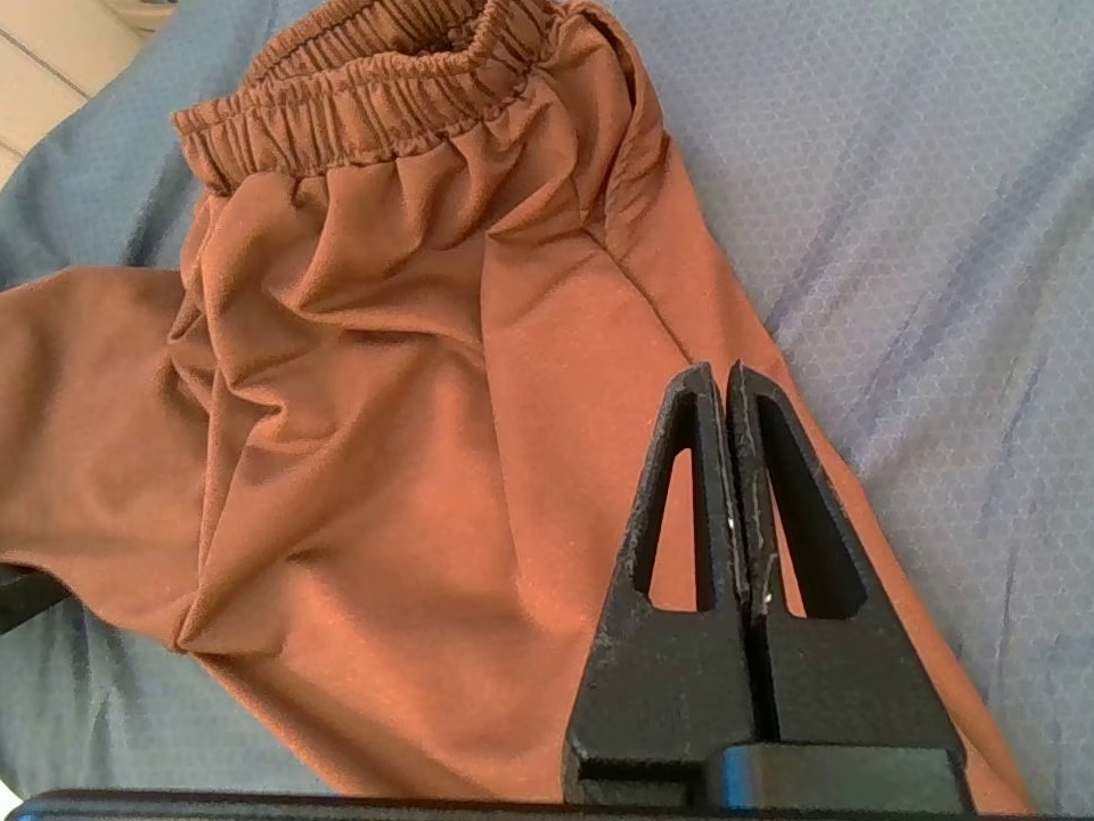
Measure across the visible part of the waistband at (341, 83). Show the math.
Real size: about 16.1 cm
Edges: (173, 117), (550, 43)
Size in pixels = sqrt((550 - 173)^2 + (117 - 43)^2) = 384 px
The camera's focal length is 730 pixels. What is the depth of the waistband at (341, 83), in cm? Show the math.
Depth = focal length * real size / size in pixels = 730 * 16.1 / 384 = 30.6 cm
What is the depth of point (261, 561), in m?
0.31
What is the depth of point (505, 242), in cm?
34.7
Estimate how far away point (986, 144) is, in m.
0.32
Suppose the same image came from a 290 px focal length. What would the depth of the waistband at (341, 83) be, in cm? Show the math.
Depth = focal length * real size / size in pixels = 290 * 16.1 / 384 = 12.2 cm
